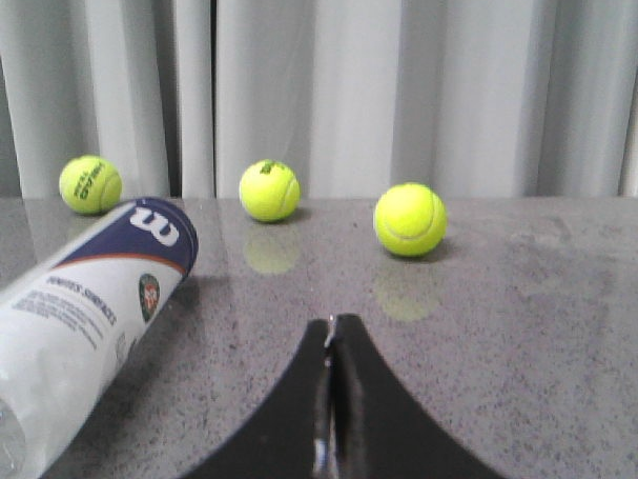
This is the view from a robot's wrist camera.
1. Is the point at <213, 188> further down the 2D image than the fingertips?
No.
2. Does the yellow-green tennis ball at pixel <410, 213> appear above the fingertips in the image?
Yes.
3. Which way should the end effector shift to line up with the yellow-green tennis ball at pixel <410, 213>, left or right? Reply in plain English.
Right, judging by the image.
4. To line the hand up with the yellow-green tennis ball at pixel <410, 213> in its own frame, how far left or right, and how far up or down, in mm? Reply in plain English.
Move 62 millimeters to the right and 86 millimeters down.
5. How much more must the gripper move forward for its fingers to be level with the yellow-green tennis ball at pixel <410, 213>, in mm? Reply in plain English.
325 millimeters ahead.
